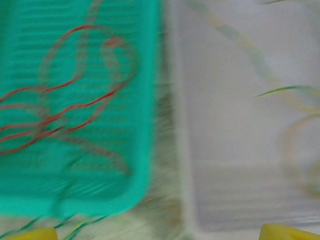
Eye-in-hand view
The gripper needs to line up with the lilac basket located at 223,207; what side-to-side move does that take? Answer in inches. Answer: 2.9 inches right
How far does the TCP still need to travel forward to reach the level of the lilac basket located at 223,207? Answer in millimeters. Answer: approx. 160 millimeters
